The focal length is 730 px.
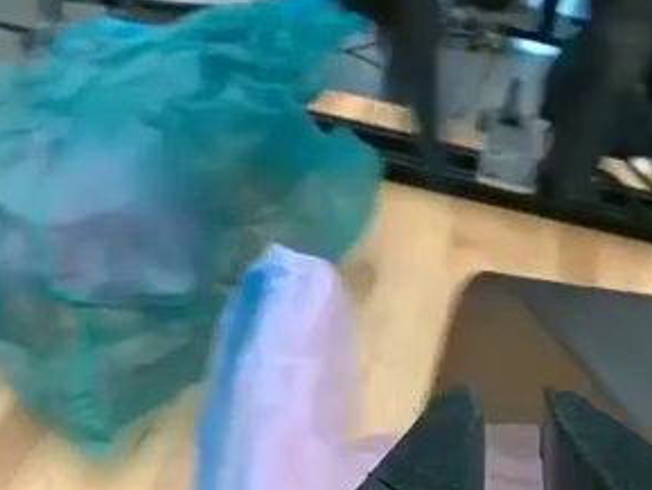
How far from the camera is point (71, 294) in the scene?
15.85 inches

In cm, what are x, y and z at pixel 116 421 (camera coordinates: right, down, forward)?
(-10.4, 9.0, 38.7)

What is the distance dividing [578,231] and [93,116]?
42.7cm

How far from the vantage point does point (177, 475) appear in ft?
1.27

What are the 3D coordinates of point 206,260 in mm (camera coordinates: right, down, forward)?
(-67, 10, 444)

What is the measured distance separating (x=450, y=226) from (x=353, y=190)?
0.15m

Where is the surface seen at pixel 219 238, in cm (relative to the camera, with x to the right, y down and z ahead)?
(-6.0, -0.3, 44.8)

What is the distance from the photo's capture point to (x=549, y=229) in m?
0.65

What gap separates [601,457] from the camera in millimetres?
74

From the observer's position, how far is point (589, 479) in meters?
0.07

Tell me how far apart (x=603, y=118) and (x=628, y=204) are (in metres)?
0.51

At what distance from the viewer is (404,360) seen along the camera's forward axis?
480mm

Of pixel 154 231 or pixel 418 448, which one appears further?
pixel 154 231

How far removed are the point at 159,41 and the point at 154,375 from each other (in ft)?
0.65

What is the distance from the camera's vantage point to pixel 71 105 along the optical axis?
0.45 m

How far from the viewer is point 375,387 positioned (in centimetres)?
45.6

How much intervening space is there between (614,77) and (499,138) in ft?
1.76

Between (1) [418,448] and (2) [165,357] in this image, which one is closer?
(1) [418,448]

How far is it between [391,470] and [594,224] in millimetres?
639

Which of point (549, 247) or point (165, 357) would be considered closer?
point (165, 357)

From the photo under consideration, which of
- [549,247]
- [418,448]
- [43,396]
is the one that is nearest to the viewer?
[418,448]

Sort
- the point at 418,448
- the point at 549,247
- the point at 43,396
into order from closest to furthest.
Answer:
the point at 418,448, the point at 43,396, the point at 549,247

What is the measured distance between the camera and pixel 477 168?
701 mm
